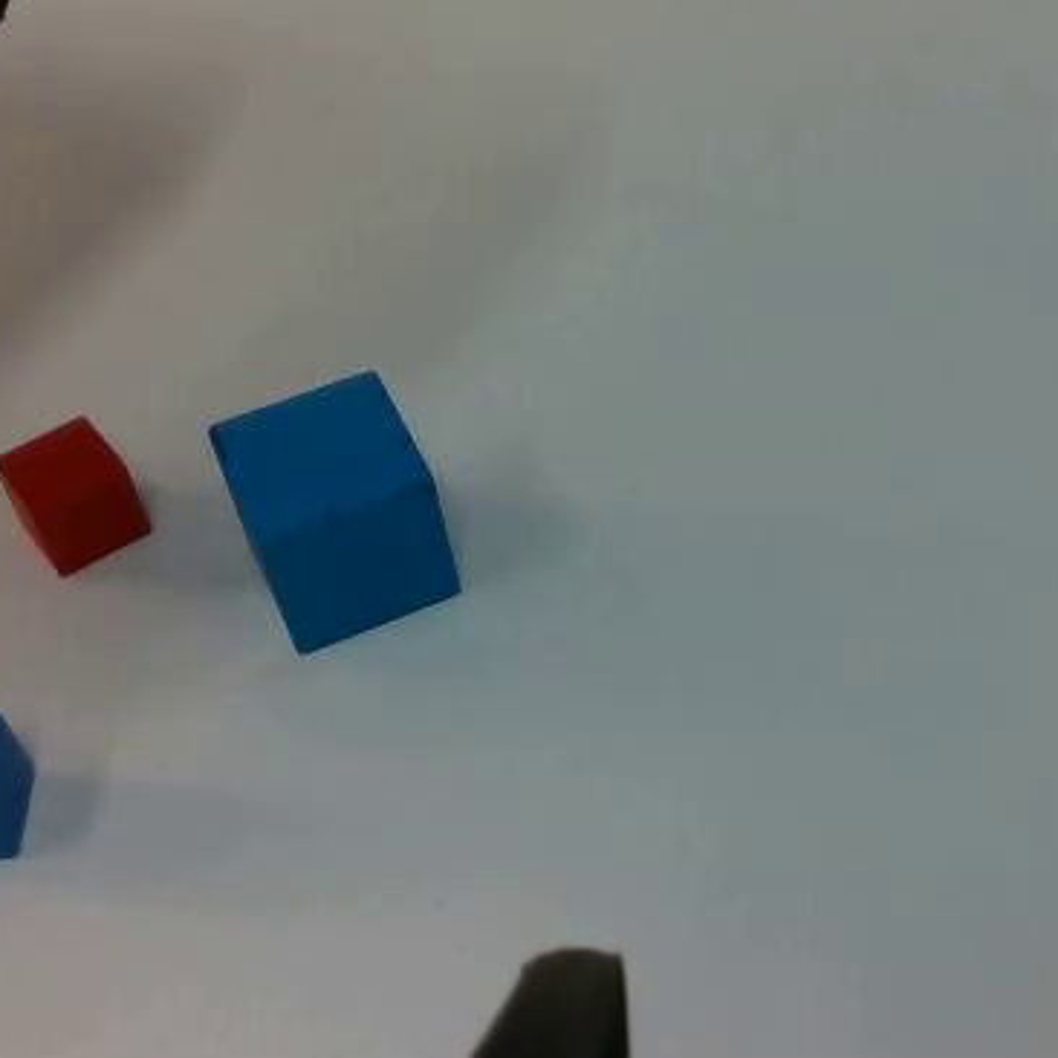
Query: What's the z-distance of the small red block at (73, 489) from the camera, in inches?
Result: 19.7 inches.
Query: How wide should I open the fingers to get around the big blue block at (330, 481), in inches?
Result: 2.0 inches.
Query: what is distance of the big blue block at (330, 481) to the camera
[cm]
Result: 46.9 centimetres.
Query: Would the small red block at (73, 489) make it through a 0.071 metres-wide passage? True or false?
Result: True.
